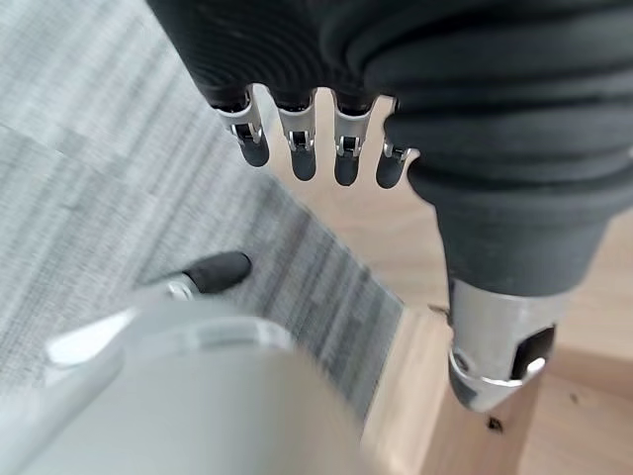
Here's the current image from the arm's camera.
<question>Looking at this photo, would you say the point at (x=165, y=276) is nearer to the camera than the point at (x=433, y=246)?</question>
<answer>no</answer>
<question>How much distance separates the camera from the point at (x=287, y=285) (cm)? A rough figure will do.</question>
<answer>around 59 centimeters</answer>
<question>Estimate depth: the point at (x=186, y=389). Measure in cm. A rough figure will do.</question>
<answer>around 16 centimeters</answer>
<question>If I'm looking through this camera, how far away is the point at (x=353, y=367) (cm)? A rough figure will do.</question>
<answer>around 63 centimeters</answer>
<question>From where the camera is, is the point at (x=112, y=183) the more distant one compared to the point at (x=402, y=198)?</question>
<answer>yes</answer>
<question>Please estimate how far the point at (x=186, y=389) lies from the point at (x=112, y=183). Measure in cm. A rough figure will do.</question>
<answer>around 47 centimeters</answer>
